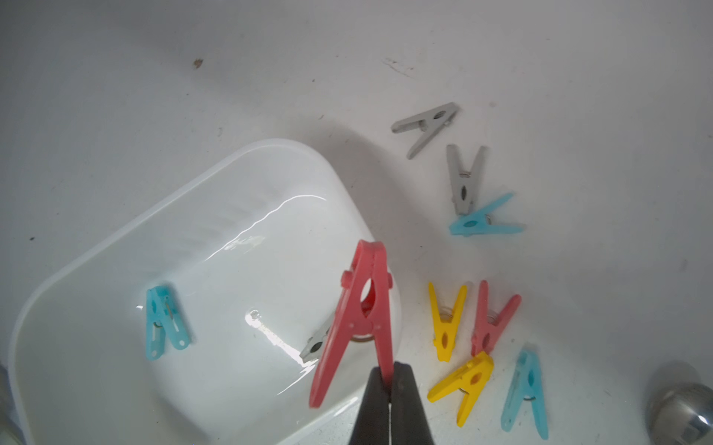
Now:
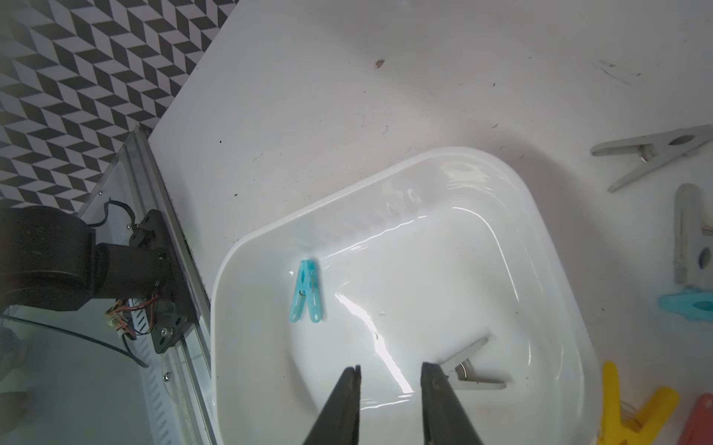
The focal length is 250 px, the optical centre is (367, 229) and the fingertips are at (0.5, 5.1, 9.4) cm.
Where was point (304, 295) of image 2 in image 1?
[161, 326]
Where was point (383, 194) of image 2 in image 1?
[220, 196]
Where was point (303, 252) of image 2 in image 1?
[149, 279]
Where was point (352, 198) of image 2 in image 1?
[185, 206]
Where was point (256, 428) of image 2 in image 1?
out of view
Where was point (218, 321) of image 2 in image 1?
[24, 392]
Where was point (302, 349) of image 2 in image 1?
[174, 383]
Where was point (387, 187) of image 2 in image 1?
[220, 187]
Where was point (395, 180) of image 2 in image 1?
[226, 180]
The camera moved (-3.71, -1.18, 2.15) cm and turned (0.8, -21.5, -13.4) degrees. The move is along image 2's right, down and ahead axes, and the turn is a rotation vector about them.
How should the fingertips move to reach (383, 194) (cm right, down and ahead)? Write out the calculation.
In image 1: (220, 196)
Lens distortion: small
Corrected for the turn = (220, 196) rotated by (-0.8, 21.5, 13.4) degrees = (336, 184)
Disparity in x = 336 - 383 = -47 px
Pixels from centre = 336 - 367 = -31 px
Depth = (focal length * move right - pixels from centre * move ahead) / disparity = (250 * (-3.71) - (-31) * 2.15) / (-47) = (-927.5 - (-66.65)) / (-47) = -860.85 / (-47) = 18.3 cm
Right of the camera ≈ 1.2 cm
Down from the camera ≈ -2.4 cm
From the fingertips = (right, down, depth) - fingertips = (1.2, -2.4, 18.3) - (0.5, 5.1, 9.4) = (0.7, -7.5, 8.9) cm
Between the fingers? no
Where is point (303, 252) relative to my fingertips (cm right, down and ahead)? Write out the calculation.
In image 1: (149, 279)
Lens distortion: small
Corrected for the turn = (149, 279) rotated by (-0.8, 21.5, 13.4) degrees = (273, 240)
Disparity in x = 273 - 303 = -30 px
Pixels from centre = 273 - 367 = -94 px
Depth = (focal length * move right - pixels from centre * move ahead) / disparity = (250 * (-3.71) - (-94) * 2.15) / (-30) = (-927.5 - (-202.1)) / (-30) = -725.4 / (-30) = 24.2 cm
Right of the camera = (x - centre x) * depth / focal length = (303 - 367) * 24.2 / 250 = -6.2 cm
Down from the camera = (y - centre y) * depth / focal length = (252 - 229) * 24.2 / 250 = 2.2 cm
From the fingertips = (right, down, depth) - fingertips = (-6.2, 2.2, 24.2) - (0.5, 5.1, 9.4) = (-6.7, -2.9, 14.8) cm
Between the fingers? no
